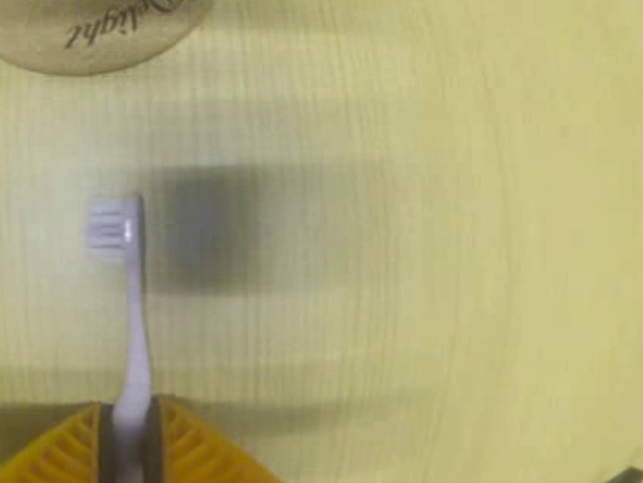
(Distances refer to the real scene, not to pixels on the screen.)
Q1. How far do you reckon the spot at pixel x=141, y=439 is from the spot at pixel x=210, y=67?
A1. ~13 centimeters.

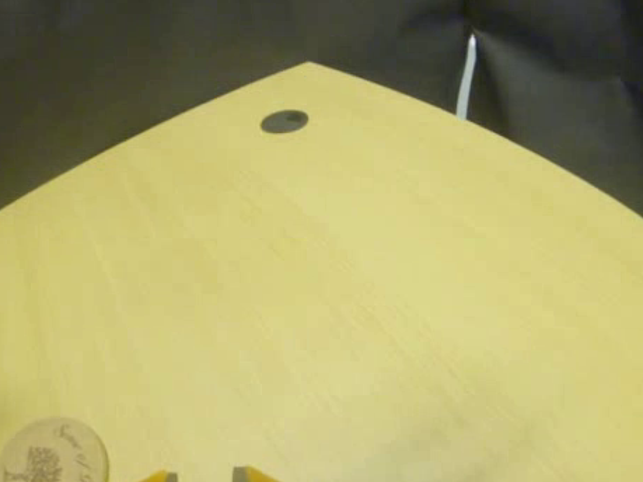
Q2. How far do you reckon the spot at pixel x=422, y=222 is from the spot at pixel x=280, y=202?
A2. ~12 centimeters.

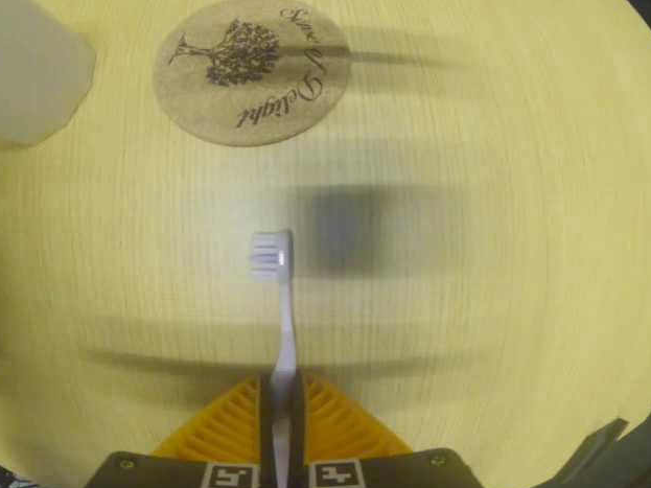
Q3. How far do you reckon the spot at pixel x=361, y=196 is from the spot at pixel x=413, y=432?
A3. ~14 centimeters.

